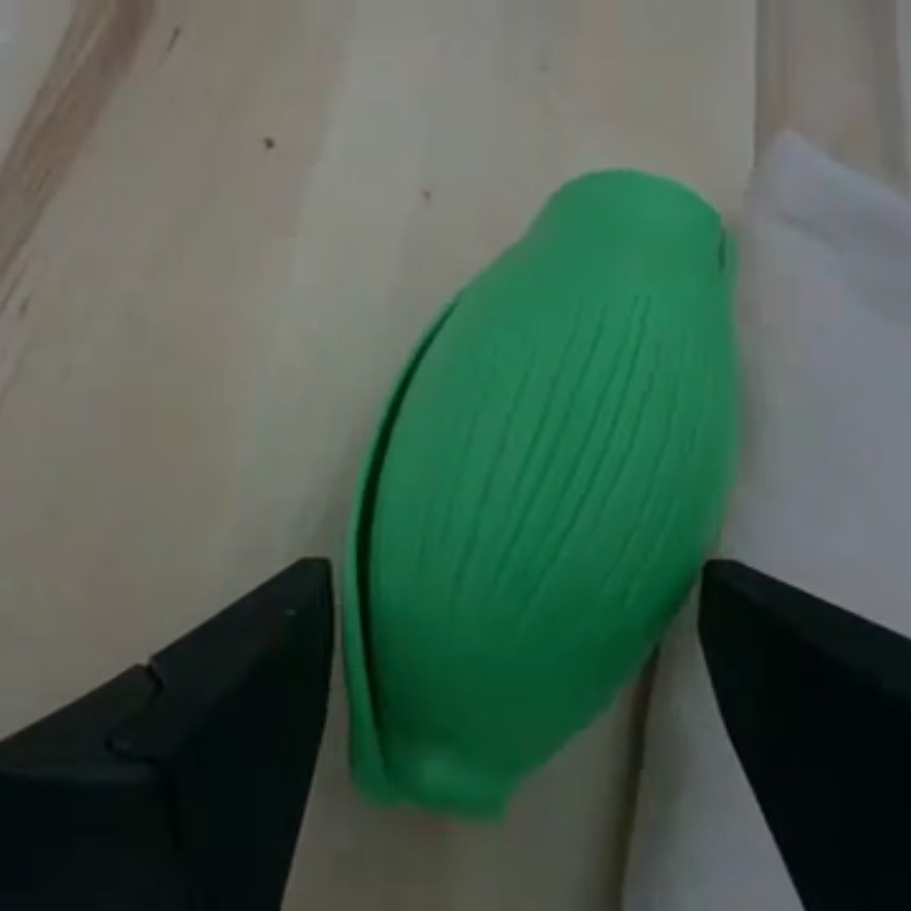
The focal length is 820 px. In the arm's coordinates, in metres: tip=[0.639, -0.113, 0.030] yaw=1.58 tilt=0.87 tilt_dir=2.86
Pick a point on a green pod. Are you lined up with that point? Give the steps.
Green pod: pixel (552, 451)
Going straight down, the gripper lands at: (519, 606)
Offset right in the image ≈ -0.005 m (measured parallel to the ground, though from here the point appears right of the landing spot)
Offset up in the image ≈ 0.012 m
Image right, in the arm's axes = (cos(yaw), sin(yaw)) = (cos(1.58), sin(1.58)) = (-0.009, 1.000)
Image up, in the arm's axes = (-sin(yaw), cos(yaw)) = (-1.000, -0.009)
Move = offset right * image right + offset up * image up = -0.005 * (-0.009, 1.000) + 0.012 * (-1.000, -0.009) = (-0.012, -0.005) m
Goal = tip + move = (0.639, -0.113) + (-0.012, -0.005) = (0.627, -0.118) m
Length of the move = sqrt((-0.012)^2 + (-0.005)^2) = 0.013 m
Lined up (within 0.02 m)? 0.013 < 0.02, so yes
